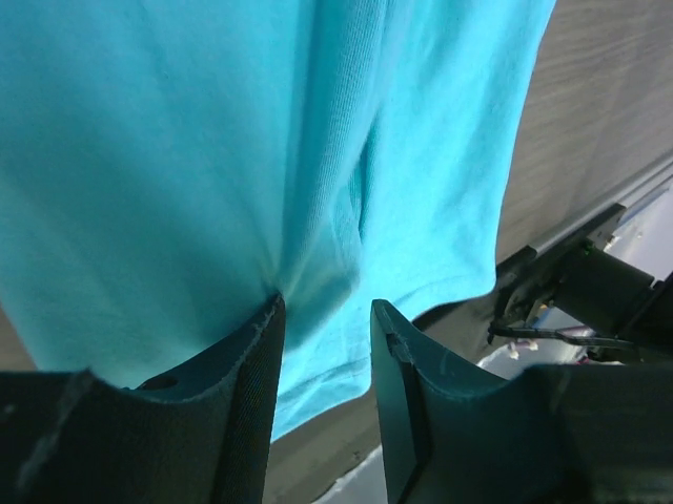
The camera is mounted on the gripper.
which way to nudge the arm for the turquoise cloth at pixel (x=208, y=156), left or right
left
Could you estimate how far the turquoise cloth at pixel (x=208, y=156) is from the camera? (Unit: centimetres) Number only.
10.2
